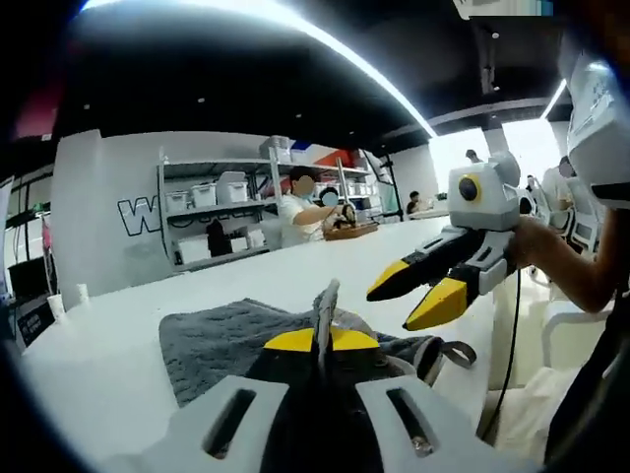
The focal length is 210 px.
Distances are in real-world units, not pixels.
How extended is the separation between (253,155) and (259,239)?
4.890 feet

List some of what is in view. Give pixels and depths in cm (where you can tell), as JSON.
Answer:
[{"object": "grey folded towel", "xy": [213, 339], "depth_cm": 20.2}, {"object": "seated person", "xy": [310, 207]}, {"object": "white table", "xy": [119, 335]}]

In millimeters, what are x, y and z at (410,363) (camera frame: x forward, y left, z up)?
(135, -75, -103)

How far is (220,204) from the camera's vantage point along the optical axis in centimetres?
227.0

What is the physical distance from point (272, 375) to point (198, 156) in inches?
126.22

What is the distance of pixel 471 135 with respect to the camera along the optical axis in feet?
12.598

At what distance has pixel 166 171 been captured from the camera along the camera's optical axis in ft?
6.139

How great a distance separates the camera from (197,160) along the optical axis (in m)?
1.980

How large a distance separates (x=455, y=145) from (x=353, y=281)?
5676mm

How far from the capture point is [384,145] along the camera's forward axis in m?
4.956

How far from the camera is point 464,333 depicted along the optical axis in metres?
0.167

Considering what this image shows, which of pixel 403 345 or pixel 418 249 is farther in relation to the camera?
pixel 418 249

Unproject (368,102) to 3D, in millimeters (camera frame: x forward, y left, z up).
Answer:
(3005, -862, 2304)

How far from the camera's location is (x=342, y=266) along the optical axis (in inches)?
23.37

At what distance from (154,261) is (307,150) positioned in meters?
3.501

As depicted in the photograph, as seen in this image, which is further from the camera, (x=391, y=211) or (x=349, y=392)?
(x=391, y=211)

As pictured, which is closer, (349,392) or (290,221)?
(349,392)

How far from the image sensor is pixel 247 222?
3014 millimetres
